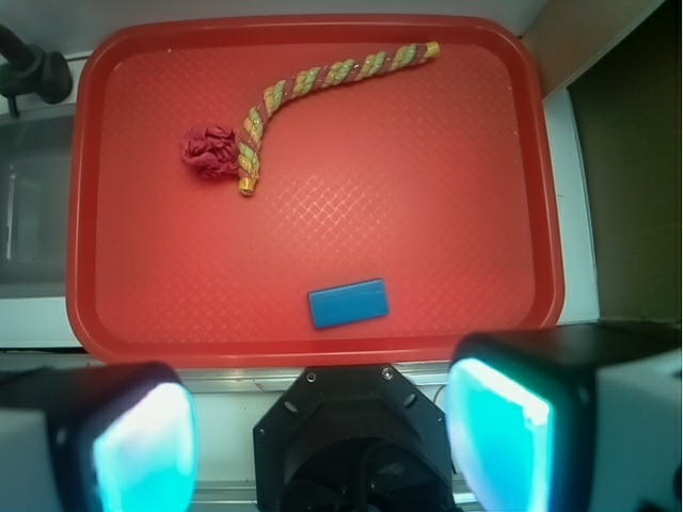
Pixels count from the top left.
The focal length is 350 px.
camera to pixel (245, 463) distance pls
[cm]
About 27.6 centimetres
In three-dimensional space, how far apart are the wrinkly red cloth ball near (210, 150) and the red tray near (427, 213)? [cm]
About 18.7 centimetres
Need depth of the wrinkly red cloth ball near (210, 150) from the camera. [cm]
About 28.3 centimetres
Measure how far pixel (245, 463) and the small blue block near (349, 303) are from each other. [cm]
About 15.4 centimetres
